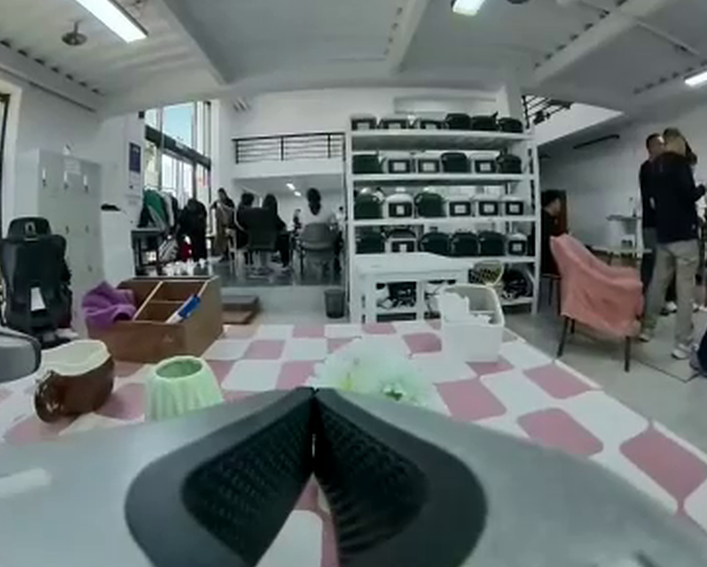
Between the spot at <446, 395> and the spot at <135, 108>, the one more in the foreground is the spot at <446, 395>.
Of the spot at <319, 219> and the spot at <461, 241>, the one sitting further away is the spot at <319, 219>.
As the crow flies, the spot at <252, 40> to the spot at <135, 108> is 5.9 feet.
